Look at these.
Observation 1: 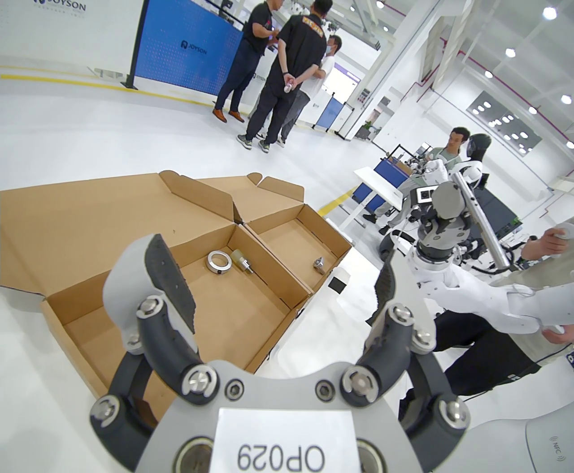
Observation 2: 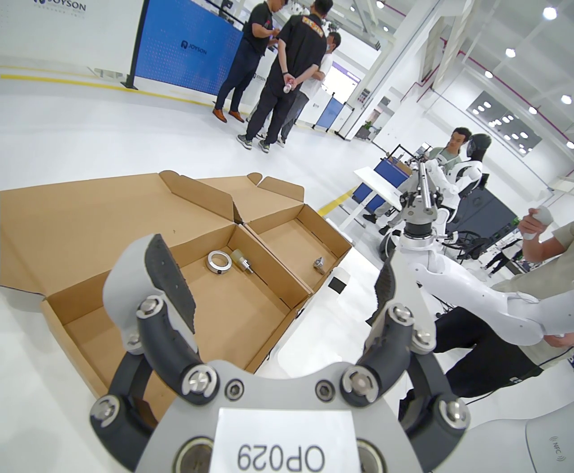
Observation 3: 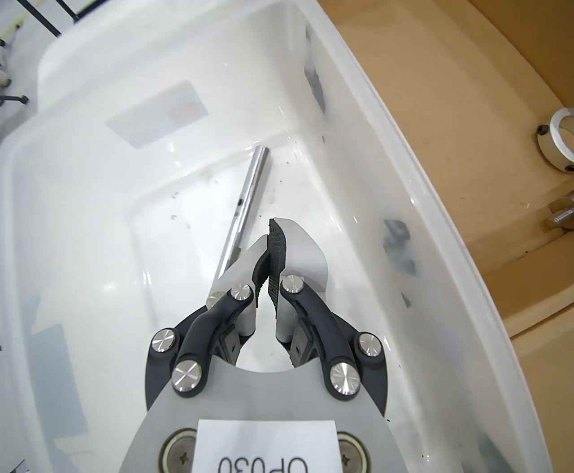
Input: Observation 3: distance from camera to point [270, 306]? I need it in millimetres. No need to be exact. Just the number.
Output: 165
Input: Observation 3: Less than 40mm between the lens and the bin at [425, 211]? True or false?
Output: false
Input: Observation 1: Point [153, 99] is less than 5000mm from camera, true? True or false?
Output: true
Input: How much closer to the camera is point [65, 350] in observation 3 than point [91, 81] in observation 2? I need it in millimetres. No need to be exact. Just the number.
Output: 1707
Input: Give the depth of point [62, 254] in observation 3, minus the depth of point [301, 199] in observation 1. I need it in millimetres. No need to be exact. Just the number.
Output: -487
